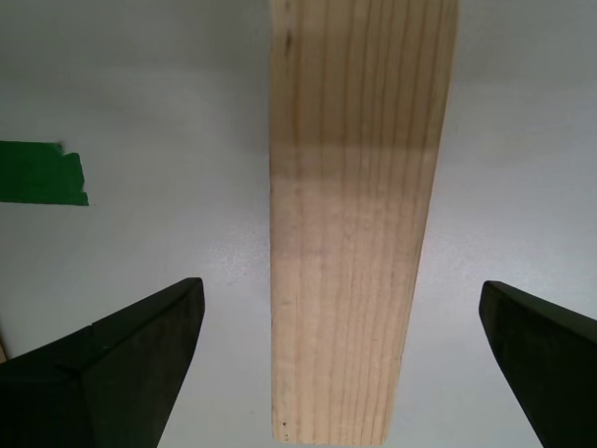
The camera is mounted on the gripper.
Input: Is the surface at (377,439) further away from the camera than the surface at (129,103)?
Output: No.
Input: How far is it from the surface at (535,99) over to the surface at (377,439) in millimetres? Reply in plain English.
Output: About 129 mm.
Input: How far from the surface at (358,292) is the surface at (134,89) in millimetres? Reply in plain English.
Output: Best guess: 110 mm.
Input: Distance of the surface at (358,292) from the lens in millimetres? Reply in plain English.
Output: The depth is 103 mm.
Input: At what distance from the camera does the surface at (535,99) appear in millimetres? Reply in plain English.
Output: It's 134 mm away.
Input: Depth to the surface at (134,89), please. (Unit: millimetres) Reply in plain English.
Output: I'd say 144 mm.
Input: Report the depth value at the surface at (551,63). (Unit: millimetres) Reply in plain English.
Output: 129 mm, roughly.
